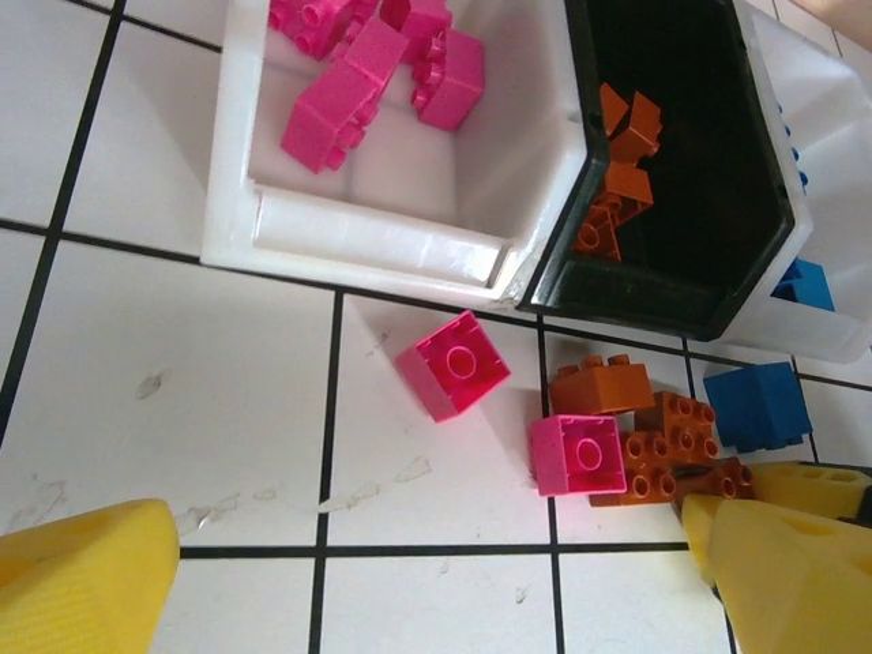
**Question:** What's the approach-axis offset to the orange brick at 594,388 from the fingertips? Round it.
**Answer:** 5 in

**Question:** Next target the hot pink lego at 450,75: what gripper-frame move gets the fingertips there? Round it.
**Answer:** 0 in right, 3 in up and 8 in forward

**Question:** does the gripper need to shift left to line up with the orange brick at 594,388
**Answer:** no

